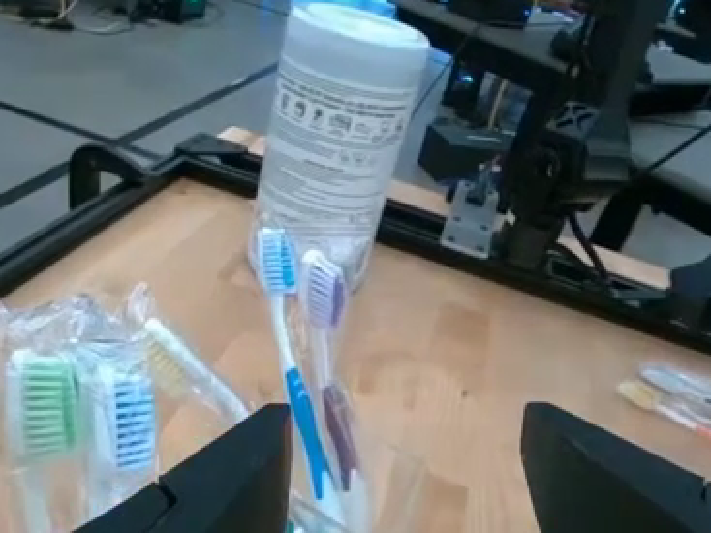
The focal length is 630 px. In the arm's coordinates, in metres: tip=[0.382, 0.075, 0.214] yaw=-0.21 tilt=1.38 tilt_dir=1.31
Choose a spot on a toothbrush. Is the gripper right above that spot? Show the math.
Toothbrush: at (326, 289)
Where the gripper would land: below the picture
Offset right in the picture ~ -0.010 m
Offset up in the picture ~ 0.108 m
Picture right, in the arm's axes = (cos(yaw), sin(yaw)) = (cos(-0.21), sin(-0.21)) = (0.978, -0.208)
Picture up, in the arm's axes = (-sin(yaw), cos(yaw)) = (0.208, 0.978)
Move = offset right * picture right + offset up * picture up = -0.010 * (0.978, -0.208) + 0.108 * (0.208, 0.978) = (0.013, 0.108) m
New position = tip + move = (0.382, 0.075) + (0.013, 0.108) = (0.395, 0.183) m
Length of the move = sqrt(0.013**2 + 0.108**2) = 0.109 m
Lined up (within 0.02 m)? 0.109 >= 0.02, so no
